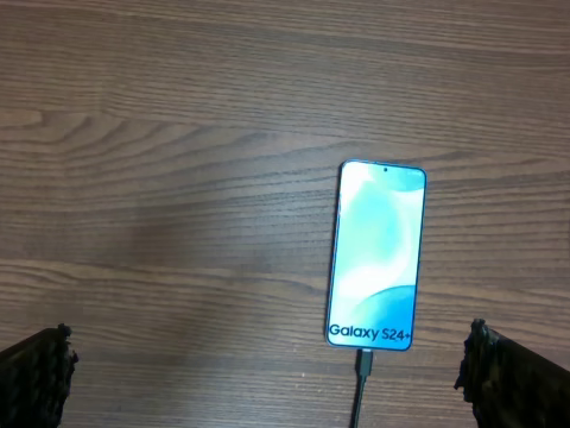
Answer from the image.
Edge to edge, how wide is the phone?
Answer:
7.4 cm
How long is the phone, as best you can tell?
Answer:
15.6 cm
